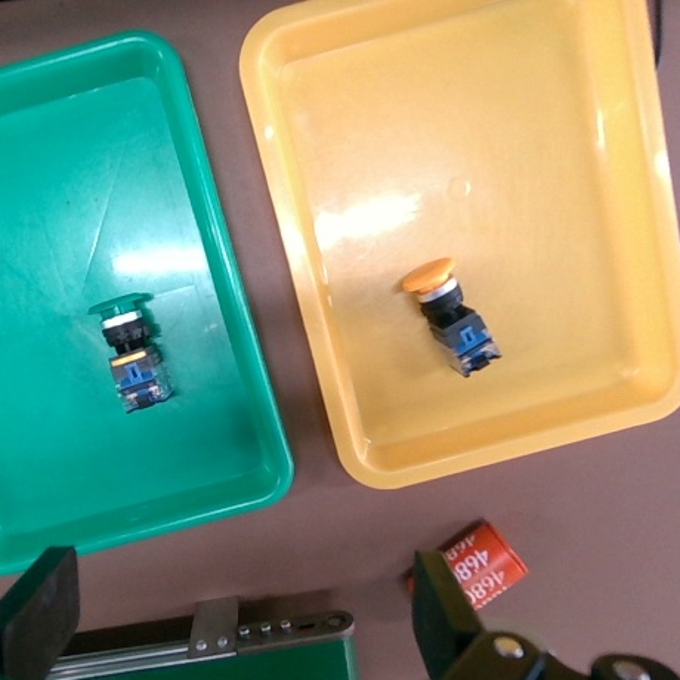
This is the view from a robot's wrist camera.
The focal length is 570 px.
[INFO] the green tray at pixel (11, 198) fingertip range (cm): 35
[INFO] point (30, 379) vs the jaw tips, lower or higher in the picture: higher
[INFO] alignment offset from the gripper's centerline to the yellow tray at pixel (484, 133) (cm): 15 right and 19 up
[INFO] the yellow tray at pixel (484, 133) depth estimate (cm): 40
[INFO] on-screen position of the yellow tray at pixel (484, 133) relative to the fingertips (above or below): above
